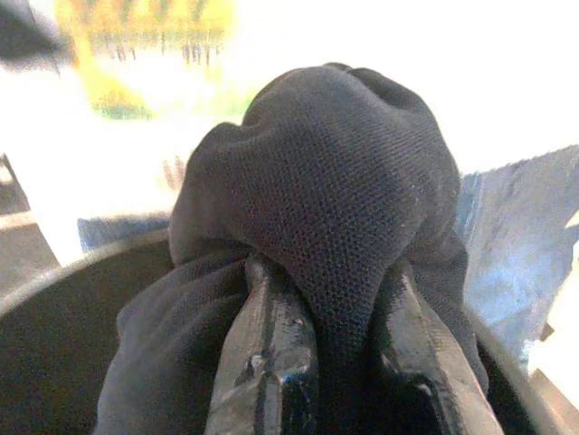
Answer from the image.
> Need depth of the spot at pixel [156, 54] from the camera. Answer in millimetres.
160 millimetres
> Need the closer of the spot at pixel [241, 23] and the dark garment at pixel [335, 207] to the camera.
The dark garment at pixel [335, 207]
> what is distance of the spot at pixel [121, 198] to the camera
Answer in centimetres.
21.4 centimetres
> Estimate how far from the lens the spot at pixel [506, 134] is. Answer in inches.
10.0 inches
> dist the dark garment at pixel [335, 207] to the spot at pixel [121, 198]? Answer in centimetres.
18.0 centimetres
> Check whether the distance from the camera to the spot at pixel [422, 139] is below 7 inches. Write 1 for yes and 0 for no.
1
